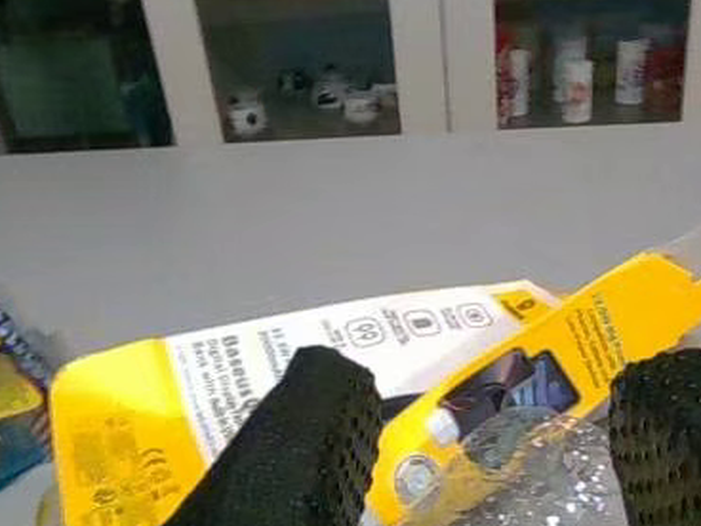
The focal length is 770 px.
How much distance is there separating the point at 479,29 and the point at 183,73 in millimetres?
384

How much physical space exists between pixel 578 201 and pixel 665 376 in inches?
14.78

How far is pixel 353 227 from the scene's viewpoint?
45.1 cm

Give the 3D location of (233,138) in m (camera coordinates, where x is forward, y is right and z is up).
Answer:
(1.112, -0.161, 0.172)

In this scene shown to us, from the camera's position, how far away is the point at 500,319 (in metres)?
0.290

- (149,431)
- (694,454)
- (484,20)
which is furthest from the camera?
(484,20)

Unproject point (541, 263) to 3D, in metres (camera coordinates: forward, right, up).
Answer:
(0.375, 0.095, 0.000)

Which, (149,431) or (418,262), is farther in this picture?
(418,262)

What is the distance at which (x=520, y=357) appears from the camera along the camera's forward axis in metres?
0.218

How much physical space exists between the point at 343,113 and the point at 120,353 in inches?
34.94

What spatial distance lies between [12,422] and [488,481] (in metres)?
0.170

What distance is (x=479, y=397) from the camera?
211mm

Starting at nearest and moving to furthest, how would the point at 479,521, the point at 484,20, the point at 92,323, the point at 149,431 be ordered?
the point at 479,521 → the point at 149,431 → the point at 92,323 → the point at 484,20

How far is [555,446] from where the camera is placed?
19.1cm

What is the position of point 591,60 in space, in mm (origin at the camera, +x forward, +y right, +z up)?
(1037, 328, 276)

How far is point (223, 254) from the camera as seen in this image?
0.437 metres

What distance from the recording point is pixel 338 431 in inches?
3.19

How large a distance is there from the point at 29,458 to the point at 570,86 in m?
0.915

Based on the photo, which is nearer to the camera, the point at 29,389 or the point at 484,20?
the point at 29,389

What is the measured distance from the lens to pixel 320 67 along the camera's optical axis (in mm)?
1077

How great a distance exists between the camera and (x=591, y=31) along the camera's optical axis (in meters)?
1.014

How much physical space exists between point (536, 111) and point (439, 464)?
91.3 cm
